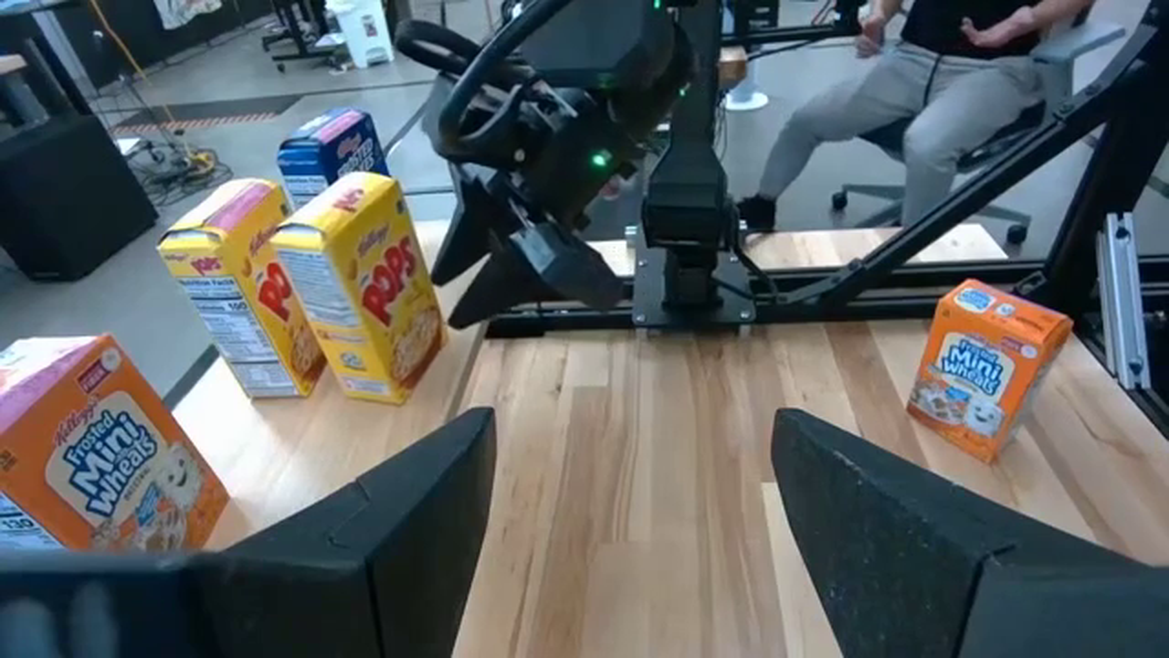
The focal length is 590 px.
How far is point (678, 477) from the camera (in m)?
0.490
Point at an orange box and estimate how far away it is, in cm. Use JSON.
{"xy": [996, 335], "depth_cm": 41.4}
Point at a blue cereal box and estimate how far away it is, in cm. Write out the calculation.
Pixel: (331, 148)
Endpoints: (281, 171), (377, 136)
Apparent size = sqrt((377 - 281)^2 + (171 - 136)^2) = 102 px
Physical size ≈ 7.8 cm
Distance from the camera = focal length * physical size / apparent size = 590 * 7.8 / 102 = 45.1 cm
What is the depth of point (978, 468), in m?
0.464
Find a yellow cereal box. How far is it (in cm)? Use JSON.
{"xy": [347, 240], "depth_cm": 31.8}
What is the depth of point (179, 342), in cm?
228.4
